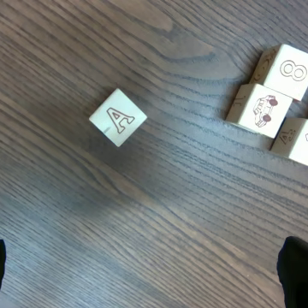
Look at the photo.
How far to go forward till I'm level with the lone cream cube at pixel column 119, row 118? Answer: 114 mm forward.
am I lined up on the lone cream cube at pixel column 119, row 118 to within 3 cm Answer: yes
